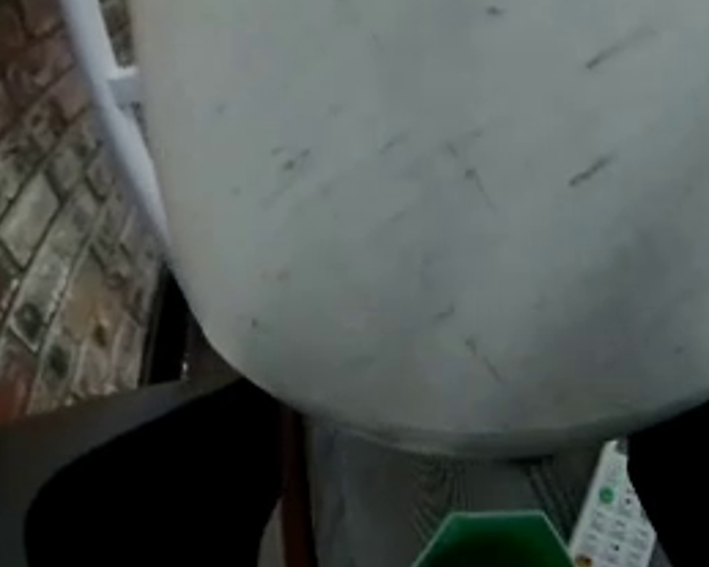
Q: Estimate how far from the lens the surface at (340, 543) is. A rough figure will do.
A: about 10 inches
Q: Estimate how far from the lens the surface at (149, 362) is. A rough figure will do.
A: about 25 inches
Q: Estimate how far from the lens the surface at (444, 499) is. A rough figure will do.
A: about 10 inches
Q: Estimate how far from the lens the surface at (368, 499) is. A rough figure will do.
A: about 10 inches
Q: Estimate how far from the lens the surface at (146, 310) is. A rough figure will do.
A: about 27 inches
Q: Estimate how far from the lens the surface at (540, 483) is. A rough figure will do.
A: about 10 inches
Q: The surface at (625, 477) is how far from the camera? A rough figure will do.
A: about 8 inches
